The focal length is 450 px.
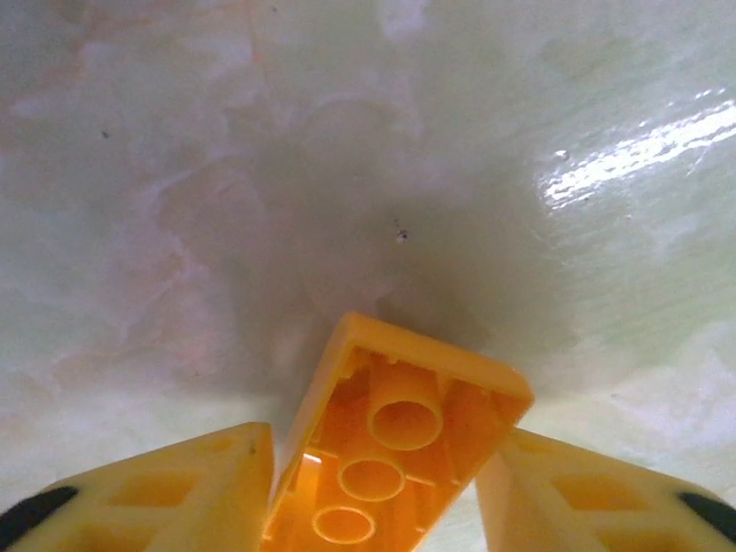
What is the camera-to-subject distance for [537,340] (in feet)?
0.306

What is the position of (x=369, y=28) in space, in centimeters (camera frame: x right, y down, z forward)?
(0.0, -3.7, 6.7)

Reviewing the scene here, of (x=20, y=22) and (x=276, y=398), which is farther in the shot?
(x=276, y=398)

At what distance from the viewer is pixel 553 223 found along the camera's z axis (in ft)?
0.264

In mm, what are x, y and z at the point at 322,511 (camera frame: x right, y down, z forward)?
(-9, 46, 88)

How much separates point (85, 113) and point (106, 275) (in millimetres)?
32

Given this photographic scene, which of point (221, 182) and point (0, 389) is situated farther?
point (0, 389)

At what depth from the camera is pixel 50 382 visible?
0.105m

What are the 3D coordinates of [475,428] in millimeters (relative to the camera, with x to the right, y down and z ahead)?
(18, 26, 77)

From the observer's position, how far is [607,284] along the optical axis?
8.6 cm

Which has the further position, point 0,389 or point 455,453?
point 0,389

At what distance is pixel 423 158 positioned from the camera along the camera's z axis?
76 millimetres

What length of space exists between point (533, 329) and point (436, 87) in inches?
2.01

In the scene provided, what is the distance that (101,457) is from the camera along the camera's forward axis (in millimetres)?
118

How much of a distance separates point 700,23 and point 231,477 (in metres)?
0.096

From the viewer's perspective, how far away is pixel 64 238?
0.086m

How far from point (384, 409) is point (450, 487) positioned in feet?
0.069

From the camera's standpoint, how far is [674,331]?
90 millimetres

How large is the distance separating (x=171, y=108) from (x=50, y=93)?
2.0 centimetres

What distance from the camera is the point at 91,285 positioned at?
91 millimetres

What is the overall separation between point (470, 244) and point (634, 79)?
3.6 cm
